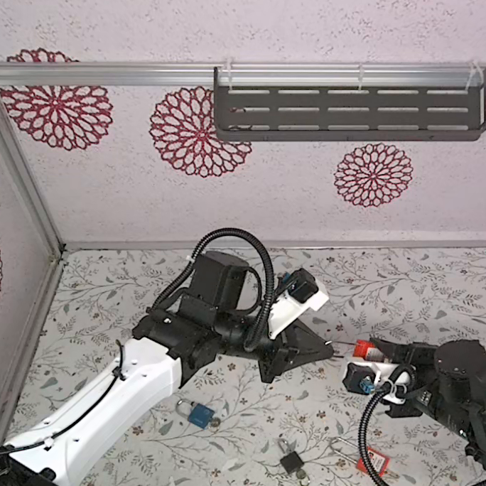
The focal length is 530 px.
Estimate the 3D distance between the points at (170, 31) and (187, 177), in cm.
31.0
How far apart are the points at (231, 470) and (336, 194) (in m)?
0.630
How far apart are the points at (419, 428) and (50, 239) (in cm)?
91.1
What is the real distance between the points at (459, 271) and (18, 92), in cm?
97.0
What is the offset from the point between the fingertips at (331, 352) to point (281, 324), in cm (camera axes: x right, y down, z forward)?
-7.0, -4.2, -6.7
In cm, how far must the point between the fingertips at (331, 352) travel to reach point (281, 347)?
10.9
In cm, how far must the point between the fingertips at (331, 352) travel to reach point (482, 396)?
23.1
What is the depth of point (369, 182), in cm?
115.9
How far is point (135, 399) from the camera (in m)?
0.524
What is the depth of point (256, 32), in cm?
90.5
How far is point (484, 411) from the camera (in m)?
0.572
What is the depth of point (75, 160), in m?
1.098
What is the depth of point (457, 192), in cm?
118.2
